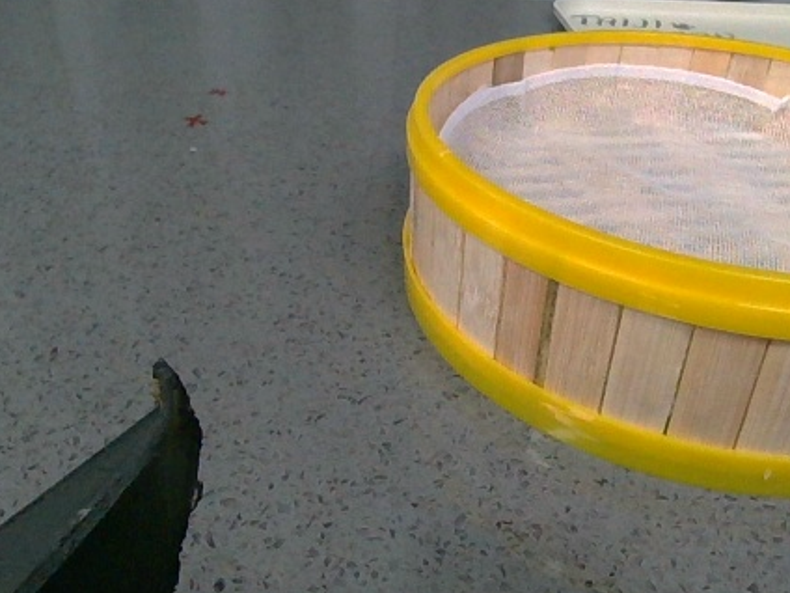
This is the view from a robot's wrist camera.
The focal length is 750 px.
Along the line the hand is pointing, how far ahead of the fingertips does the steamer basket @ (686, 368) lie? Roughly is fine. 7 centimeters
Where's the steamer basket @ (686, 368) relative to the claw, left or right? Right
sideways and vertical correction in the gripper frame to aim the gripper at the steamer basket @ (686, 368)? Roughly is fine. 5 centimeters to the right / 5 centimeters down
